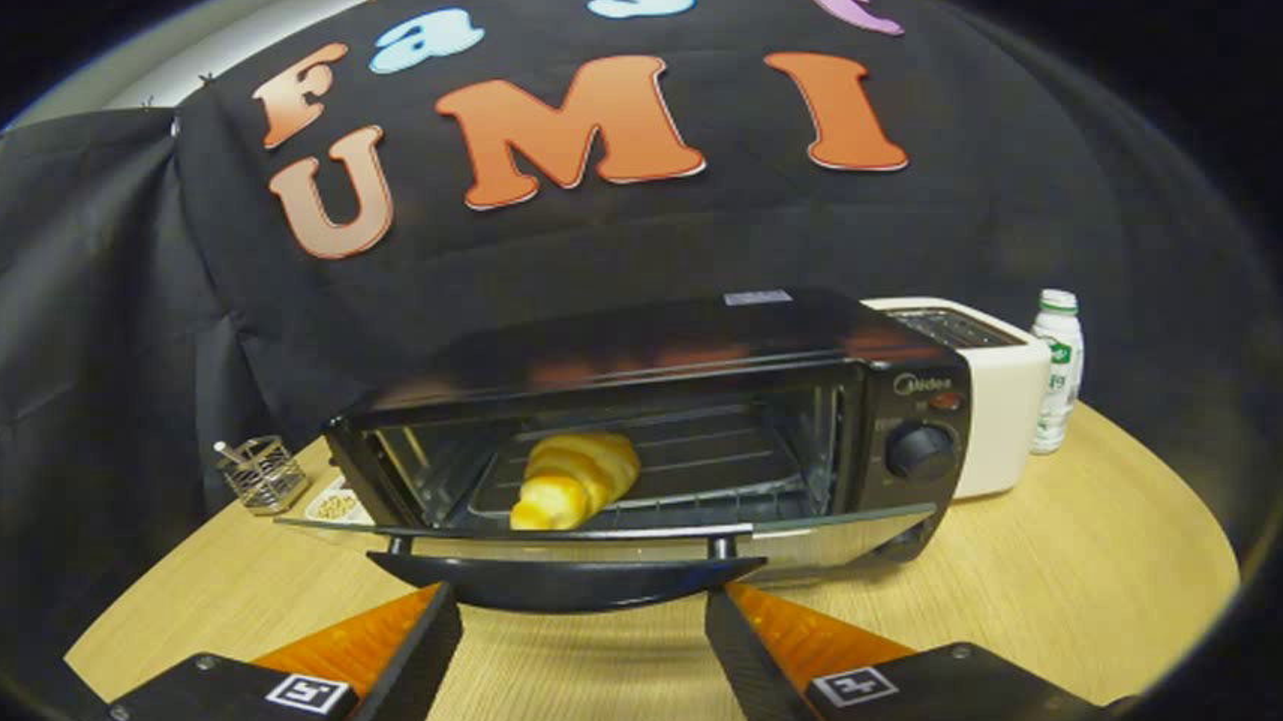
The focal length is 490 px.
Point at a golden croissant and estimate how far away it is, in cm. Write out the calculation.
Location: (574, 477)
Edges: (523, 481), (636, 481)
Size in the image = 636 - 523 = 113 px
Physical size: about 8.0 cm
Distance from the camera = focal length * physical size / size in the image = 490 * 8.0 / 113 = 34.7 cm
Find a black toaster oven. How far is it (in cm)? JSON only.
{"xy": [885, 375], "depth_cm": 19.7}
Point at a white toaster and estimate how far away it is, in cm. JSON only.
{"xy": [997, 390], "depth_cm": 26.3}
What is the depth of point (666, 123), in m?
0.58
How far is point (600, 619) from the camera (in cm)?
32.5
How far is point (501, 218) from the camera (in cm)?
71.7
